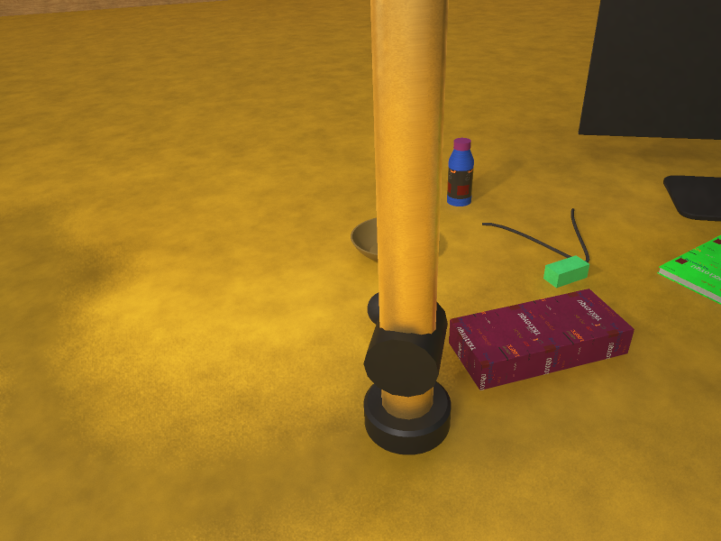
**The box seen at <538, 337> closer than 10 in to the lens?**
No.

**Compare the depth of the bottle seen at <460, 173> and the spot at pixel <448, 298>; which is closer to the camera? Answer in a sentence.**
Measured from the camera, the closer of the bottle seen at <460, 173> and the spot at pixel <448, 298> is the spot at pixel <448, 298>.

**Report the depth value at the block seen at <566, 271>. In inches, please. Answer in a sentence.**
The block seen at <566, 271> has a depth from the camera of 32.3 in.

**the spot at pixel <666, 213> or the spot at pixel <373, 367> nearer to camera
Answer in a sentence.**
Of the spot at pixel <666, 213> and the spot at pixel <373, 367>, the shallower in depth is the spot at pixel <373, 367>.

